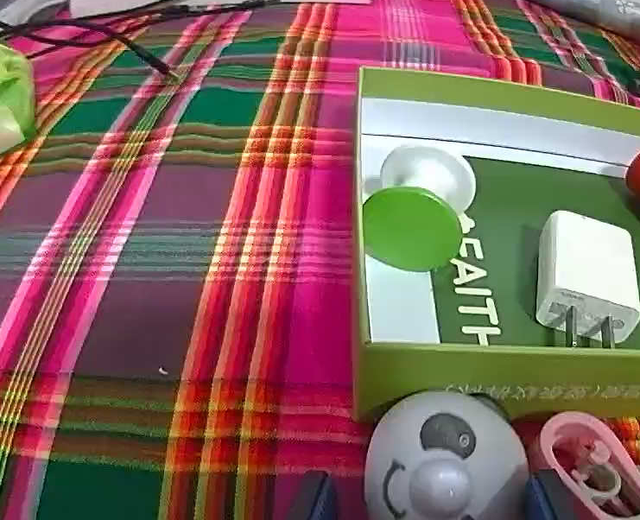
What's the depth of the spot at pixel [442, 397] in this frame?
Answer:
~0.118 metres
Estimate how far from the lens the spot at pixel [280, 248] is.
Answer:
~0.186 metres
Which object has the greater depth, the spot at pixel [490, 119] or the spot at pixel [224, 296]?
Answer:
the spot at pixel [490, 119]
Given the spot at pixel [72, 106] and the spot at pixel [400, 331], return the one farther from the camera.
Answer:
the spot at pixel [72, 106]
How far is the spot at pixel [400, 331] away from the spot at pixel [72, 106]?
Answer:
~0.228 metres
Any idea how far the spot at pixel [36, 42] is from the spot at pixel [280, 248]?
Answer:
~0.330 metres
